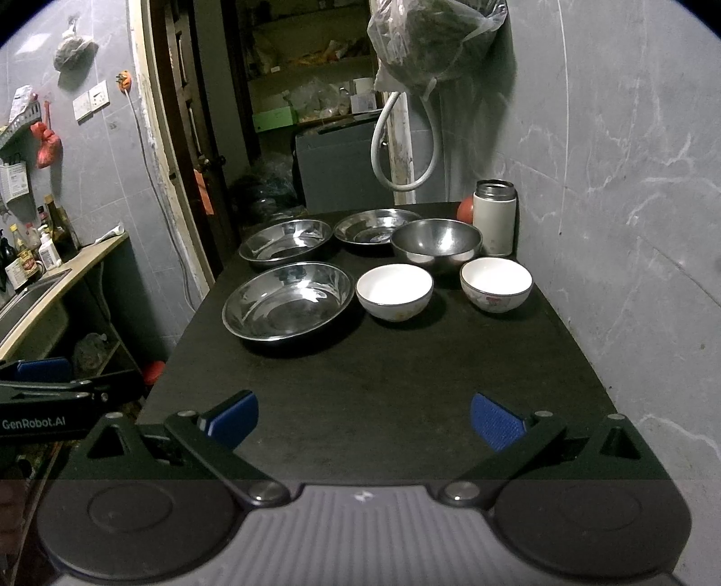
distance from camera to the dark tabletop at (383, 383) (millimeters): 311
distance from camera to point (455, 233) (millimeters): 466
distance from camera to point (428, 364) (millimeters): 323
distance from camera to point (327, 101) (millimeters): 1766
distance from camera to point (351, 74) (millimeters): 1671
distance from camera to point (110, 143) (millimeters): 757
